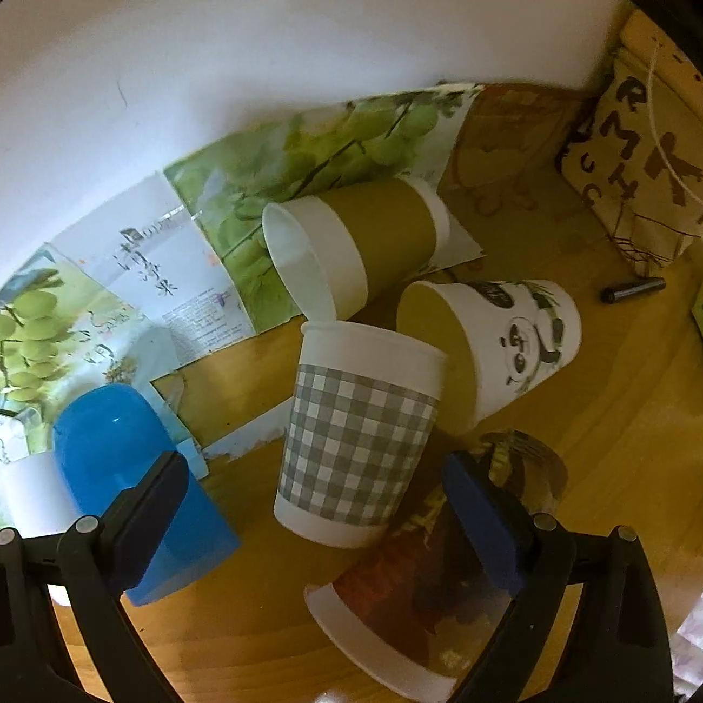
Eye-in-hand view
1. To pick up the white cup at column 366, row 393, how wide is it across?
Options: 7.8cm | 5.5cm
5.5cm
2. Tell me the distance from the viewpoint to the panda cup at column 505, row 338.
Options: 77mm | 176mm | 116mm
116mm
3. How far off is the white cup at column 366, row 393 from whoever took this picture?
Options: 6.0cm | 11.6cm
11.6cm
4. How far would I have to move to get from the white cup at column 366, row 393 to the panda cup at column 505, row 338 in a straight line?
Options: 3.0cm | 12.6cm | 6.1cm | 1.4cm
6.1cm
